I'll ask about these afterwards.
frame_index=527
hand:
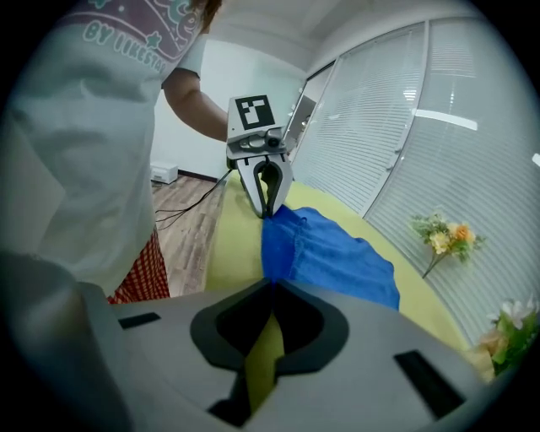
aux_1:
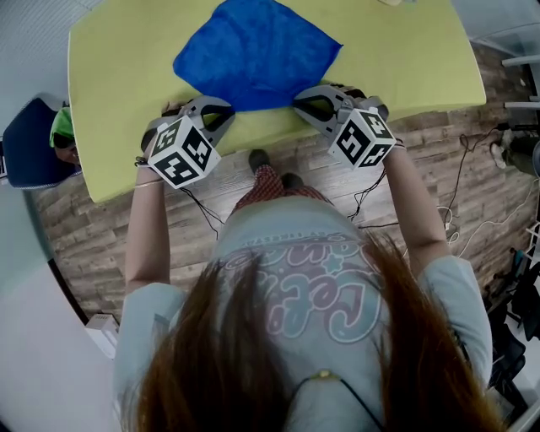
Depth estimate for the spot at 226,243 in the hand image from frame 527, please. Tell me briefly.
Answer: Looks like 5.3 inches.
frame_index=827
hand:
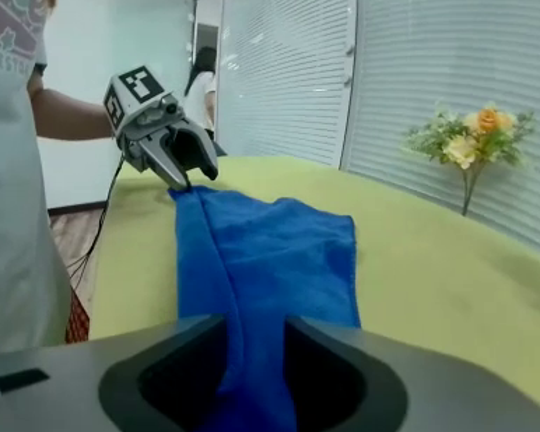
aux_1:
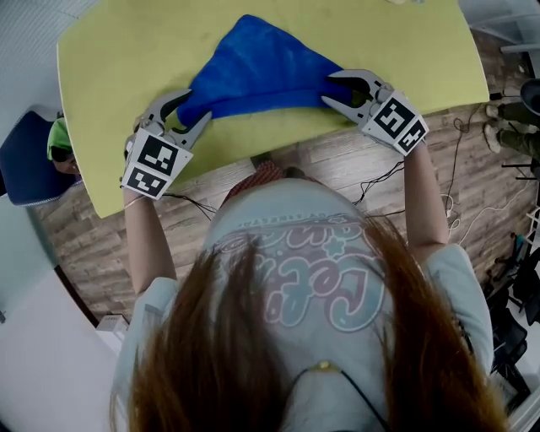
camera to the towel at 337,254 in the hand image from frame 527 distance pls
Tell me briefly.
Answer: Looks like 6.8 inches.
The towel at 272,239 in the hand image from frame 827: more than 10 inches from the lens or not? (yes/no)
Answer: no
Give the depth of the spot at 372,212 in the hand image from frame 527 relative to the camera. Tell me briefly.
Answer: Its depth is about 20.2 inches.
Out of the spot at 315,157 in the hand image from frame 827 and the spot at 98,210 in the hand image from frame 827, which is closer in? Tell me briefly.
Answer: The spot at 315,157 in the hand image from frame 827 is nearer the lens.
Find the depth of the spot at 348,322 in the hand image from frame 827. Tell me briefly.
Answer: Around 5.2 inches.
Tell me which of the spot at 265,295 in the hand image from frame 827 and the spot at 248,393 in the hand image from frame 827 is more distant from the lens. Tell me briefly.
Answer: My answer is the spot at 265,295 in the hand image from frame 827.
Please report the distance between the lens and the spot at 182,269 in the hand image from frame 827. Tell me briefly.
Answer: 5.7 inches from the camera.
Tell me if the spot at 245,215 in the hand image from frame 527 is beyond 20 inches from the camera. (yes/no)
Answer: no
